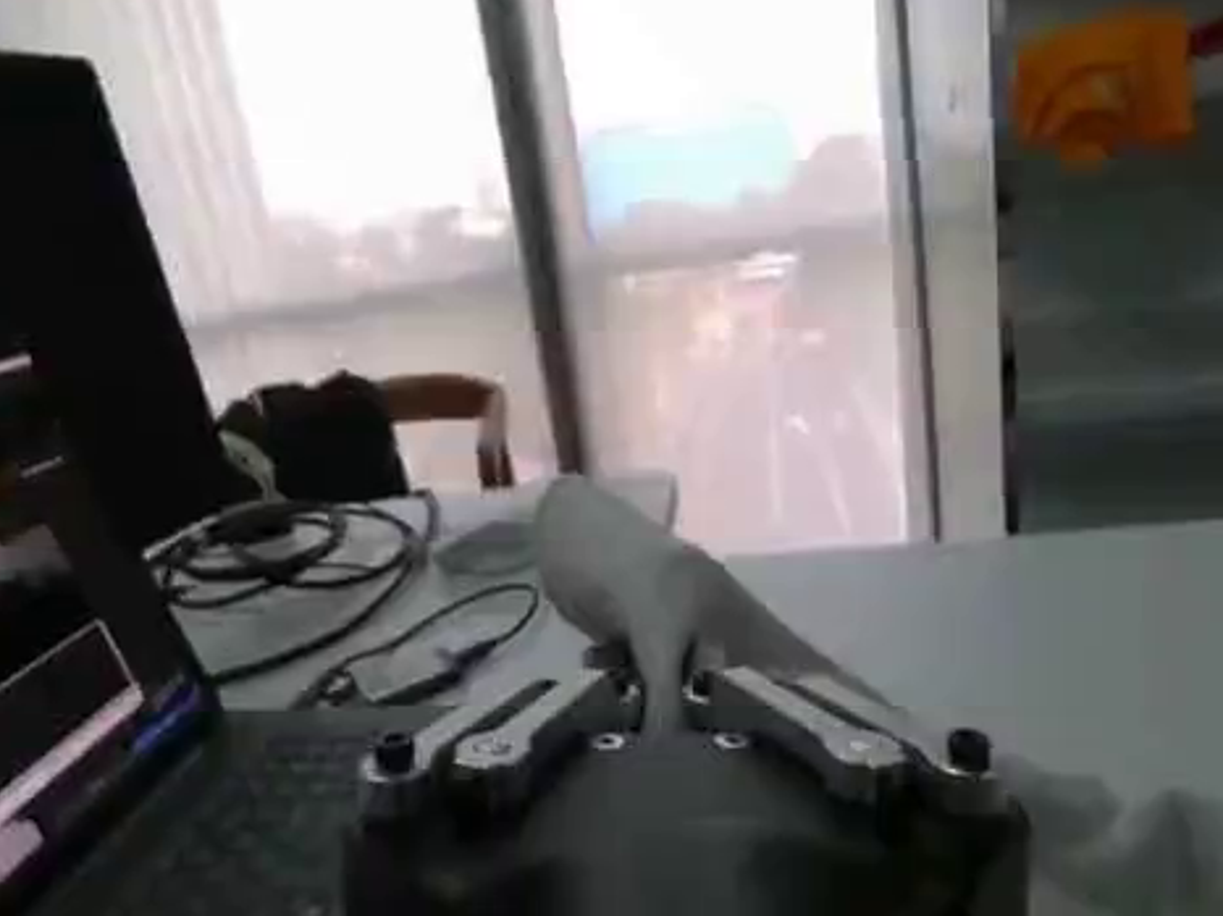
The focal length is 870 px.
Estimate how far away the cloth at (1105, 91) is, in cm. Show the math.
Actual size ≈ 14.6 cm
Opposite edges: (1088, 21), (1120, 148)
Size in pixels = sqrt((1120 - 1088)^2 + (148 - 21)^2) = 131 px
Depth = focal length * actual size / size in pixels = 870 * 14.6 / 131 = 97.0 cm
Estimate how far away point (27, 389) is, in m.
0.452
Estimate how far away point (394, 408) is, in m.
1.781
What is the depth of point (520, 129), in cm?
171.0
